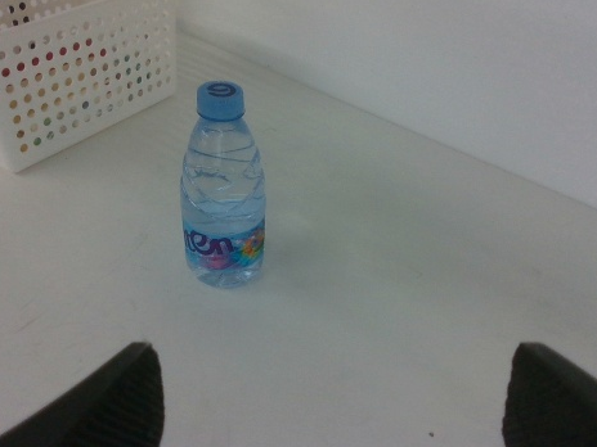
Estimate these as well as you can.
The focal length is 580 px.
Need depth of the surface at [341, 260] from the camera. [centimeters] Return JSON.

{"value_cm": 50.4}

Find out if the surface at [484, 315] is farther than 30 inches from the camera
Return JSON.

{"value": false}

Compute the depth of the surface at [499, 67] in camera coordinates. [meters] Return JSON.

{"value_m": 0.584}

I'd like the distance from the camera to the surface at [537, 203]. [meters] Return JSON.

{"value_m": 0.593}

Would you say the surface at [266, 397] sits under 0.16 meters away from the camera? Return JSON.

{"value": false}

